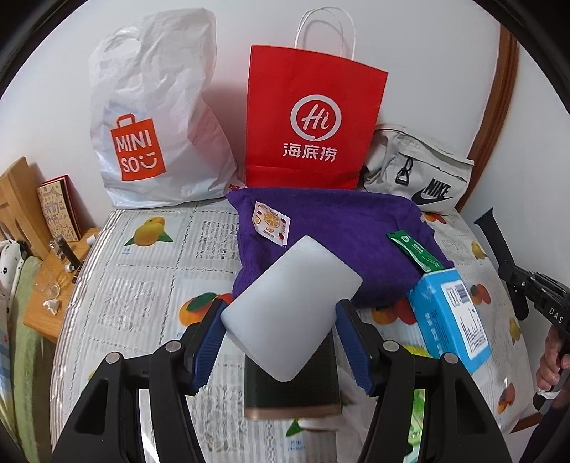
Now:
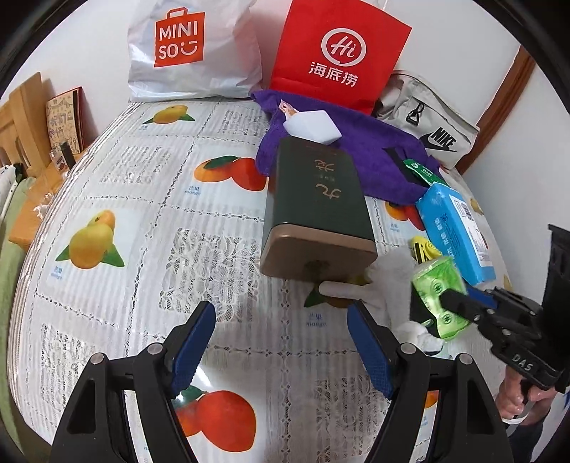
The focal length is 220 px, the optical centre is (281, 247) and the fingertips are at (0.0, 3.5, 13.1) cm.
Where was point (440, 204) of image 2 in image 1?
[430, 299]
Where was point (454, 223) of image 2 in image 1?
[443, 320]
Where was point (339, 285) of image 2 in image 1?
[315, 420]
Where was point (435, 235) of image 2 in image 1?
[426, 330]
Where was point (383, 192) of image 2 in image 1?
[371, 293]
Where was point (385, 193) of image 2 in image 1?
[373, 294]
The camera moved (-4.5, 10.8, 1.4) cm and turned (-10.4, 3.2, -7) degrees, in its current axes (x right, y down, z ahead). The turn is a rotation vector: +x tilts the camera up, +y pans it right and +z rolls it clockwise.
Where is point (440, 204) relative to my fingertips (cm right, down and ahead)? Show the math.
Same point in image 1: (430, 299)
Lens distortion: too large to triangulate
Estimated depth ≈ 24.4 cm
Right of the camera ≈ 22.3 cm
Down from the camera ≈ -6.0 cm
From the fingertips = (right, down, depth) - fingertips = (22.3, -6.0, 24.4) - (0.0, 3.5, 13.1) = (22.3, -9.5, 11.3) cm
Between the fingers? no
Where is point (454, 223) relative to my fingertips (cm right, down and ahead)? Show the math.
Same point in image 1: (443, 320)
Lens distortion: too large to triangulate
Estimated depth ≈ 22.2 cm
Right of the camera ≈ 22.8 cm
Down from the camera ≈ -3.2 cm
From the fingertips = (right, down, depth) - fingertips = (22.8, -3.2, 22.2) - (0.0, 3.5, 13.1) = (22.8, -6.7, 9.1) cm
Between the fingers? no
